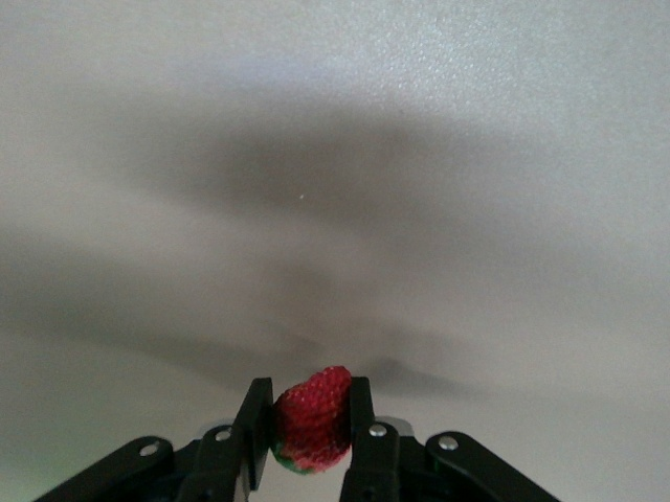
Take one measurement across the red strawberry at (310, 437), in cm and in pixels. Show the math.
Actual size ≈ 3.2 cm
Edge pixels: (310, 473), (312, 376)
Size in pixels = √((312 − 310)² + (473 − 376)²) = 97 px
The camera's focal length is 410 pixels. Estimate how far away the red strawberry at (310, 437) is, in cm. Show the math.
Distance from the camera = focal length × actual size ÷ size in pixels = 410 × 3.2 ÷ 97 = 13.5 cm
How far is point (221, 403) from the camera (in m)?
0.189
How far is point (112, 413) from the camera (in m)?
0.197
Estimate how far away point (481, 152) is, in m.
0.139
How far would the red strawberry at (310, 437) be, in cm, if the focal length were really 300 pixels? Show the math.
Distance from the camera = focal length × actual size ÷ size in pixels = 300 × 3.2 ÷ 97 = 9.9 cm
